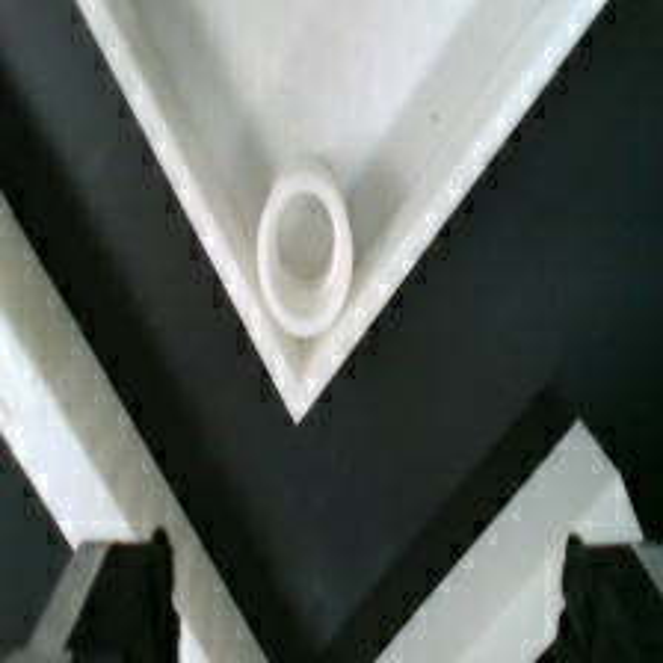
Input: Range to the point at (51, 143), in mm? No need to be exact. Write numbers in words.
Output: One hundred seventy-five millimetres.
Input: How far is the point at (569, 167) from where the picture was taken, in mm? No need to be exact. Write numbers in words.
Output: One hundred eighty-five millimetres.
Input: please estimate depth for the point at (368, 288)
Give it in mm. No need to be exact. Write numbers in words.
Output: One hundred sixty-four millimetres.
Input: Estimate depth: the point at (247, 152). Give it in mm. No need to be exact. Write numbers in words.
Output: One hundred seventy-eight millimetres.
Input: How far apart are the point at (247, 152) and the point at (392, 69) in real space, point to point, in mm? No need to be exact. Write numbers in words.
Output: Fifty-eight millimetres.
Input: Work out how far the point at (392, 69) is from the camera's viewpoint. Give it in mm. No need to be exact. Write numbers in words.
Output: One hundred seventy-six millimetres.
